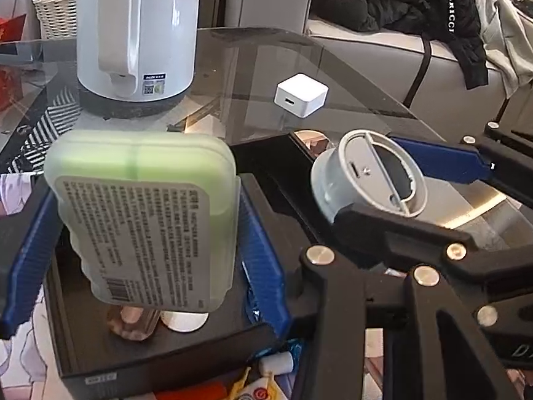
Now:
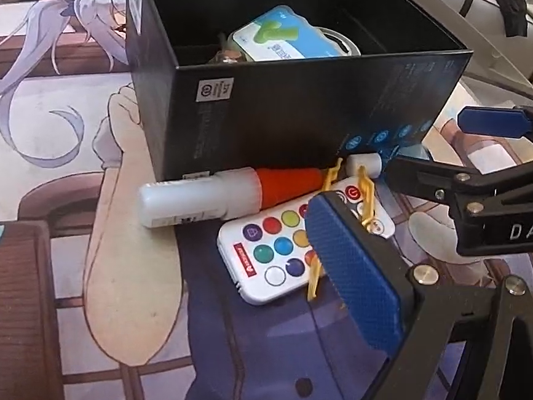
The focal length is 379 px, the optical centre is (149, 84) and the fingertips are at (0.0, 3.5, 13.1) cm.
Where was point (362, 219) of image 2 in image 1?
out of view
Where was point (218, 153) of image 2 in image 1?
[121, 392]
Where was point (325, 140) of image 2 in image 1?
[232, 356]
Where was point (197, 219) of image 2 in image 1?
out of view
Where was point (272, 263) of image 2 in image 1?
out of view
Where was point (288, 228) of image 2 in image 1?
out of view
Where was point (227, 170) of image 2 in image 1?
[133, 396]
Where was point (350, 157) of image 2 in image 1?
[261, 361]
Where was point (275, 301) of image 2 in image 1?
out of view
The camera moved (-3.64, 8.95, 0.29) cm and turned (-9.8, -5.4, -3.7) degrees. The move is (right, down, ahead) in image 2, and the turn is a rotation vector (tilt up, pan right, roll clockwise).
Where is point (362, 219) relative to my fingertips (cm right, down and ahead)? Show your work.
Same point in image 1: out of view, so can't triangulate
Depth by eye: about 14.5 cm
Right of the camera: about 9.8 cm
Down from the camera: about 6.2 cm
Offset = (right, down, depth) - fingertips = (9.8, 6.2, 14.5) - (0.0, 3.5, 13.1) = (9.8, 2.7, 1.4) cm
Would the fingertips close on that exact spot? no
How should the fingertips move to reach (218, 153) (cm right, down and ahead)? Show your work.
Same point in image 1: (121, 392)
Lens distortion: too large to triangulate
Depth by eye: about 15.2 cm
Right of the camera = (x - centre x) * depth / focal length = (218 - 149) * 15.2 / 379 = 2.8 cm
Down from the camera = (y - centre y) * depth / focal length = (153 - 84) * 15.2 / 379 = 2.8 cm
Offset = (right, down, depth) - fingertips = (2.8, 2.8, 15.2) - (0.0, 3.5, 13.1) = (2.8, -0.7, 2.1) cm
Would the fingertips close on that exact spot? no
